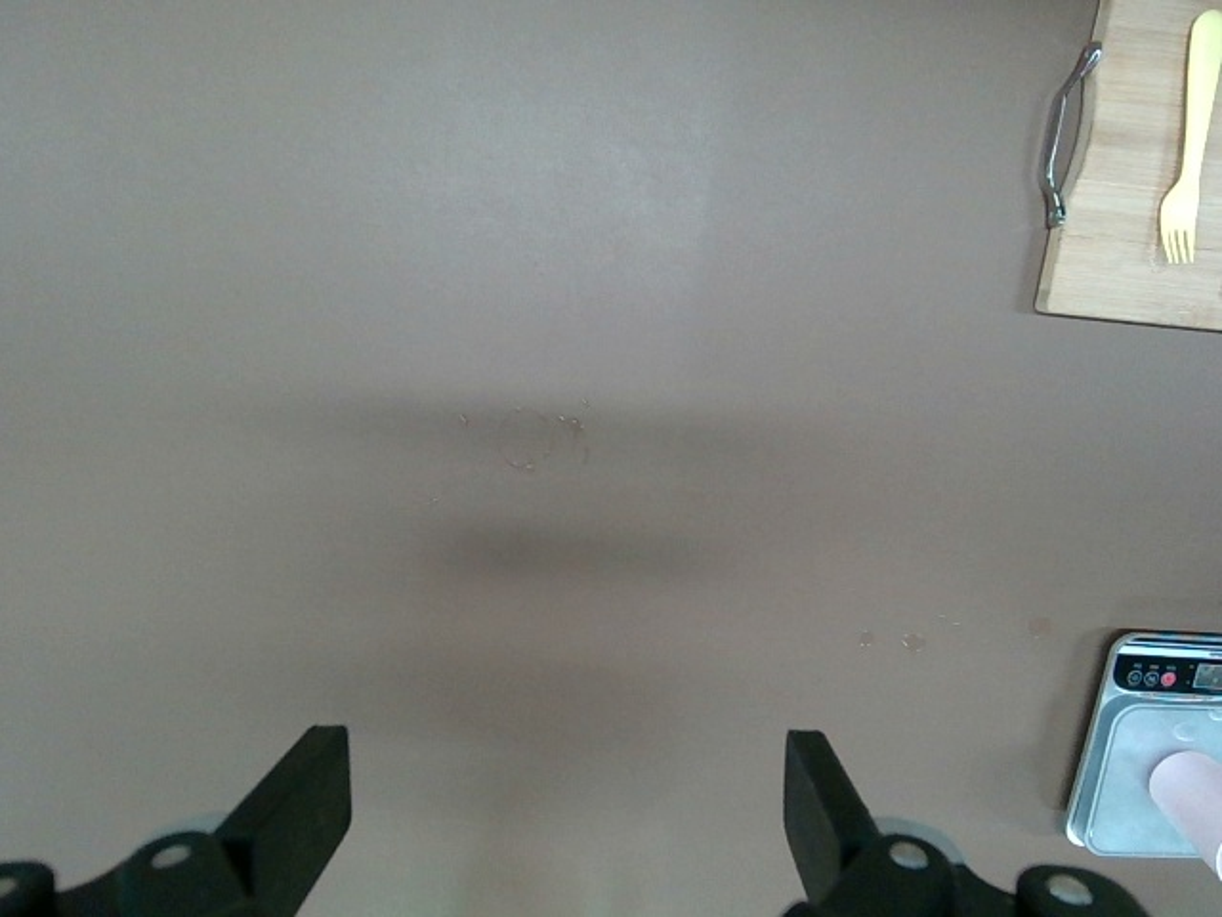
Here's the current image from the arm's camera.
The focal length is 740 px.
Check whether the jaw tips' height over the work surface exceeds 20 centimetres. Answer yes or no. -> yes
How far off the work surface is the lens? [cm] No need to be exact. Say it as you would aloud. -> fifty-four centimetres
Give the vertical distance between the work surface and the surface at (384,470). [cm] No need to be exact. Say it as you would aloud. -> zero centimetres
